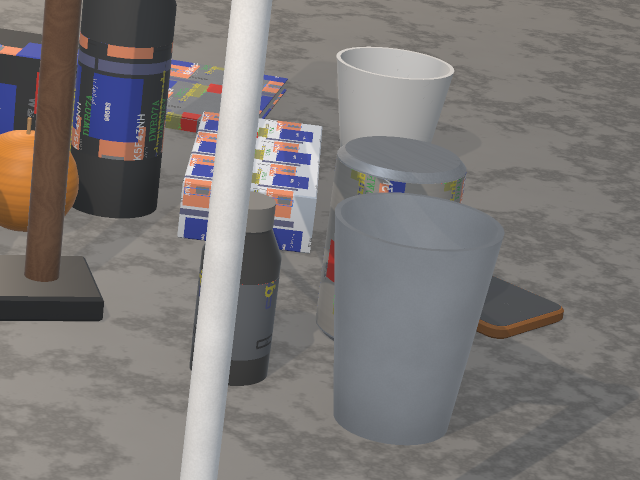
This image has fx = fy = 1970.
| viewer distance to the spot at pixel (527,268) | 129.0 cm |
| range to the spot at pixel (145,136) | 127.3 cm |
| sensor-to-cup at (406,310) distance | 97.8 cm |
